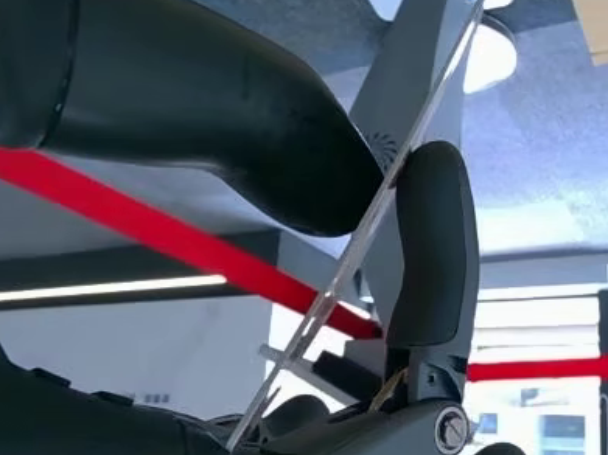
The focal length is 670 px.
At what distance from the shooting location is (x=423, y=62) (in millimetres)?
1326

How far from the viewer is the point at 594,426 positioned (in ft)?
10.572

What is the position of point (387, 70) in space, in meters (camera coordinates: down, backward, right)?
(-0.318, -1.383, 0.176)

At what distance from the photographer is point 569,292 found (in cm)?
355.8

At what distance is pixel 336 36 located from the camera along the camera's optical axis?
6.296 feet

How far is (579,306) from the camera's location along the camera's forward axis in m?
3.575

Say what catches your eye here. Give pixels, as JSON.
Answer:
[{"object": "ID card", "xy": [363, 238]}]

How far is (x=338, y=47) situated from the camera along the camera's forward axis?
1.971m

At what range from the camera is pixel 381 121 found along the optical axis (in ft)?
4.420

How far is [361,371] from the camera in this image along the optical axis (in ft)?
3.651

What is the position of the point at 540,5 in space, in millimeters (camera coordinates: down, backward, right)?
(-553, -1646, 590)
